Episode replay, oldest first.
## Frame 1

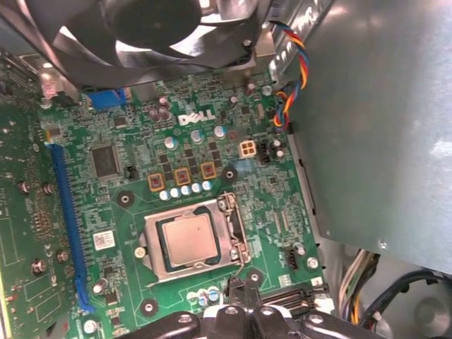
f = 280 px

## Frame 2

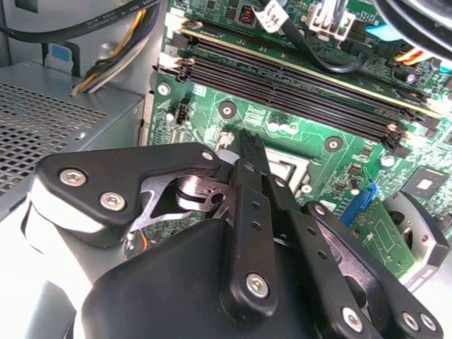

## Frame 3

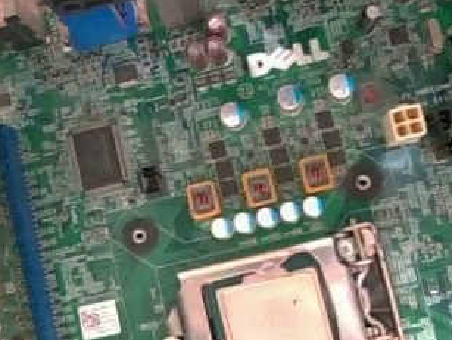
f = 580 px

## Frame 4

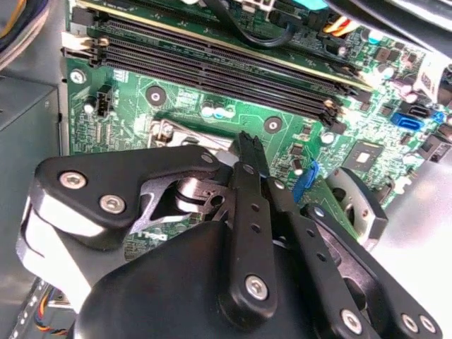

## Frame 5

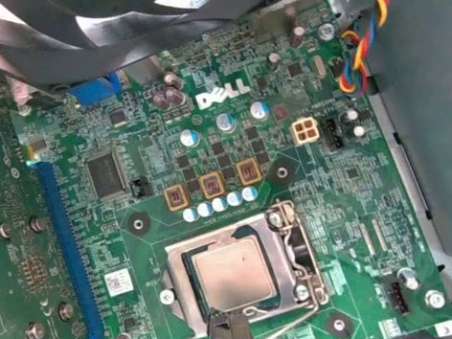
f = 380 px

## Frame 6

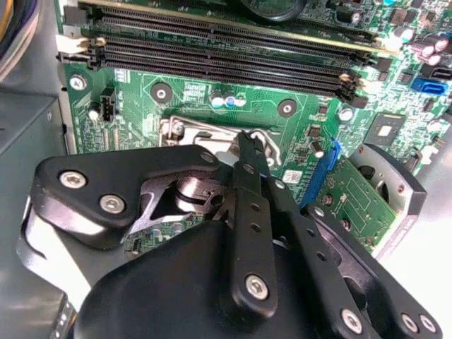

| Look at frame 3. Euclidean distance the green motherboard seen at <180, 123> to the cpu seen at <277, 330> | 3.0 in |
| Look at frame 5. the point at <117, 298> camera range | 7.4 in |
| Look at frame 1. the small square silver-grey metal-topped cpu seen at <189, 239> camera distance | 7.5 in |
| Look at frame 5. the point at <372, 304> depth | 7.0 in |
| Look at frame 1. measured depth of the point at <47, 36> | 4.3 in |
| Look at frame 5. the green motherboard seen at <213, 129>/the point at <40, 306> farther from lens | the green motherboard seen at <213, 129> |
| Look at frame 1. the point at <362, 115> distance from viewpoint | 5.3 in |
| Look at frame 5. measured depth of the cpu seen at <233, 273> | 7.0 in |
